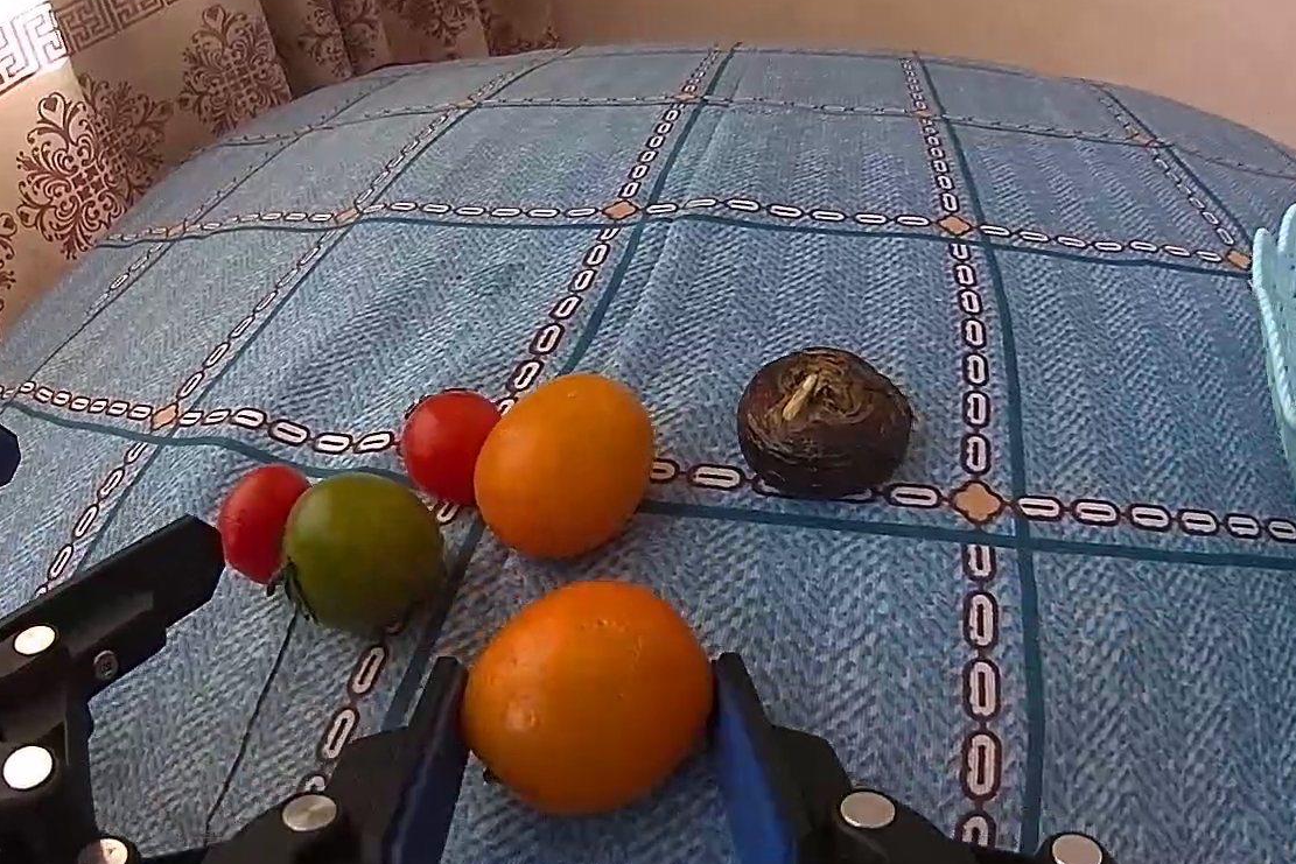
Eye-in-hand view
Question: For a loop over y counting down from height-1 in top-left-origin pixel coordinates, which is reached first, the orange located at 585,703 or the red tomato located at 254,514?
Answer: The orange.

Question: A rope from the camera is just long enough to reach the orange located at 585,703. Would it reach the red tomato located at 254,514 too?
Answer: No.

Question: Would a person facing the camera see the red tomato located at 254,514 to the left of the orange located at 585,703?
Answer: No.

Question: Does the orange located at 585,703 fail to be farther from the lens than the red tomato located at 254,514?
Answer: Yes.

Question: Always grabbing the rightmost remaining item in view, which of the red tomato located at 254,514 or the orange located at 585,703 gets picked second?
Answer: The red tomato.

